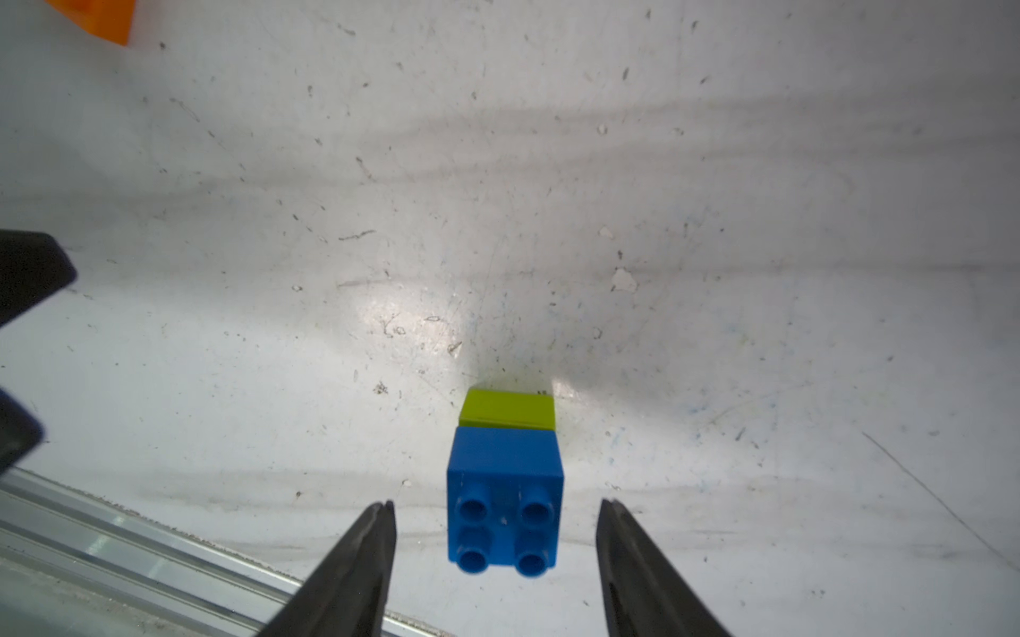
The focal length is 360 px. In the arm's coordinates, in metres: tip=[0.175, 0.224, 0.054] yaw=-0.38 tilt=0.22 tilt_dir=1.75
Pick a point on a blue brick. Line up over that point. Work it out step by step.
Blue brick: at (506, 497)
Going straight down, the gripper lands at: (500, 516)
Error right in the picture ≈ 0.001 m
Error up in the picture ≈ 0.005 m
Picture right, in the arm's axes = (cos(yaw), sin(yaw)) = (cos(-0.38), sin(-0.38)) = (0.929, -0.371)
Picture up, in the arm's axes = (-sin(yaw), cos(yaw)) = (0.371, 0.929)
Move = error right × picture right + error up × picture up = 0.001 × (0.929, -0.371) + 0.005 × (0.371, 0.929) = (0.003, 0.004) m
Goal = tip + move = (0.175, 0.224) + (0.003, 0.004) = (0.178, 0.228) m
Length of the move = √(0.003² + 0.004²) = 0.005 m
Lined up to begin with (within 0.02 m)? 0.005 < 0.02, so yes
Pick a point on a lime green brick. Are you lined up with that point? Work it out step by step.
Lime green brick: at (508, 407)
Going straight down, the gripper lands at: (500, 516)
Error right in the picture ≈ -0.001 m
Error up in the picture ≈ 0.014 m
Picture right, in the arm's axes = (cos(yaw), sin(yaw)) = (cos(-0.38), sin(-0.38)) = (0.929, -0.371)
Picture up, in the arm's axes = (-sin(yaw), cos(yaw)) = (0.371, 0.929)
Move = error right × picture right + error up × picture up = -0.001 × (0.929, -0.371) + 0.014 × (0.371, 0.929) = (0.004, 0.013) m
Goal = tip + move = (0.175, 0.224) + (0.004, 0.013) = (0.179, 0.237) m
Length of the move = √(0.004² + 0.013²) = 0.014 m
Lined up (within 0.02 m)? 0.014 < 0.02, so yes
